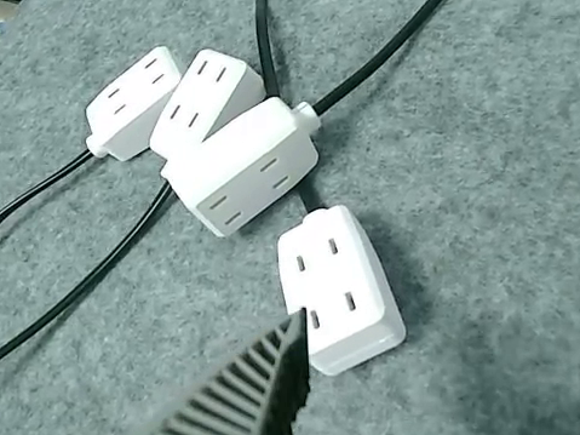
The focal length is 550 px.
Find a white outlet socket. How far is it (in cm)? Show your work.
Pixel: (340, 288)
Edges: (304, 220), (366, 359)
Apparent span = √((366 - 304)² + (359 - 220)²) = 152 px
Real span ≈ 4.6 cm
Distance from the camera = focal length × real span / apparent span = 550 × 4.6 / 152 = 16.6 cm
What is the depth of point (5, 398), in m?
0.21
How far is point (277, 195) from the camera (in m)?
0.20
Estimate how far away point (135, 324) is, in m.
0.20
